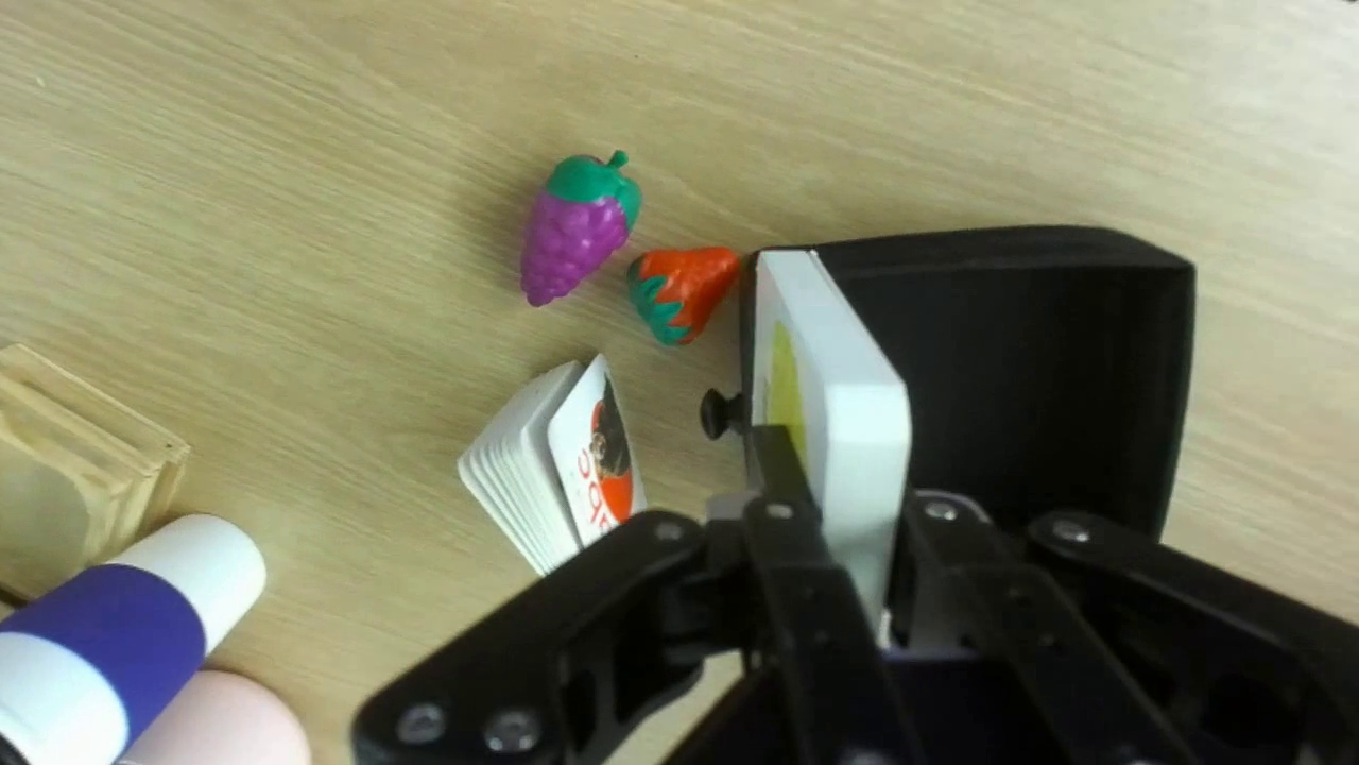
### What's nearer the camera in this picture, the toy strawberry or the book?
the book

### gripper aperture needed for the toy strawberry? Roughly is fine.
around 4 centimeters

